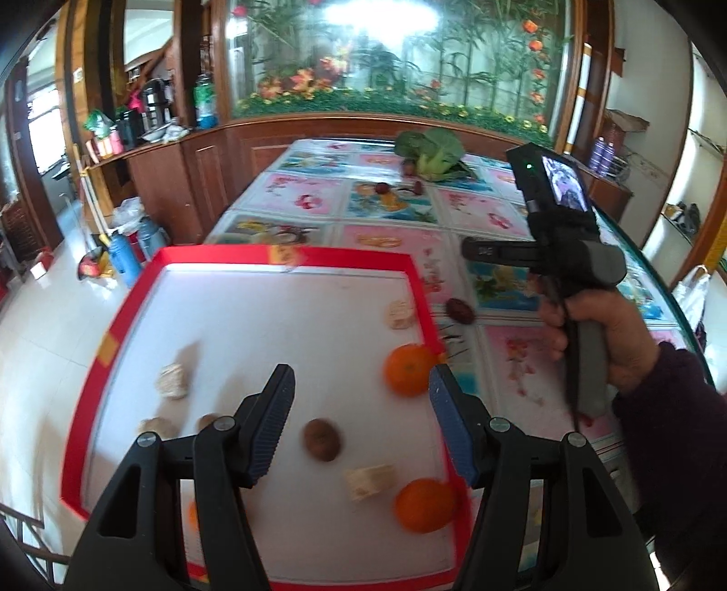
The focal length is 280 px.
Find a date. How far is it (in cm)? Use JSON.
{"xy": [460, 310], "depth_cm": 23.6}
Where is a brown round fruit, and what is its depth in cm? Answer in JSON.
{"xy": [321, 440], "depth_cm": 13.9}
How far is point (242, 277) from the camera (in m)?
0.252
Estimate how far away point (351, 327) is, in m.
0.225
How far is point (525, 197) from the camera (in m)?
0.177
